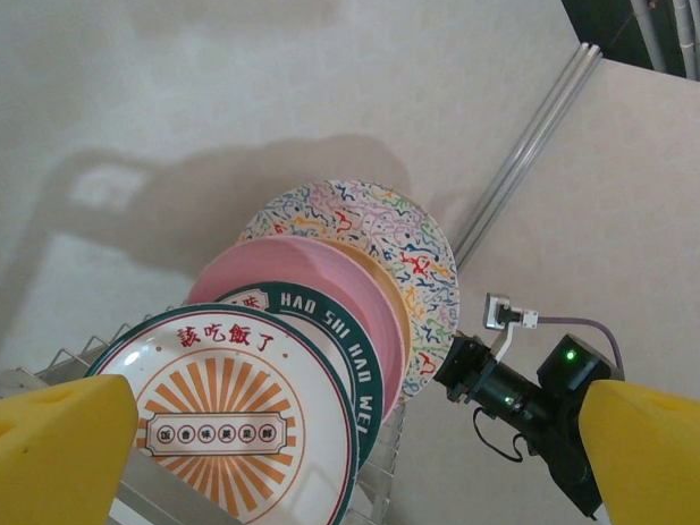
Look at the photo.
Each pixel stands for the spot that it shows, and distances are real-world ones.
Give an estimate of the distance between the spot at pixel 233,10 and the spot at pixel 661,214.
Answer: 67.2 centimetres
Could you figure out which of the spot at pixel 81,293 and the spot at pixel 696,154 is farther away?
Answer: the spot at pixel 696,154
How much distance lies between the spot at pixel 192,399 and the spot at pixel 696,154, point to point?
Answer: 77.3 centimetres
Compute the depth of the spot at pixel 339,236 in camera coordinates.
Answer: 47.5 centimetres
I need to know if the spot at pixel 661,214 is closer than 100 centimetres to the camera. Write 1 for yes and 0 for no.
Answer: 1
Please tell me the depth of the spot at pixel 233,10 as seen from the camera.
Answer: 43.2 centimetres
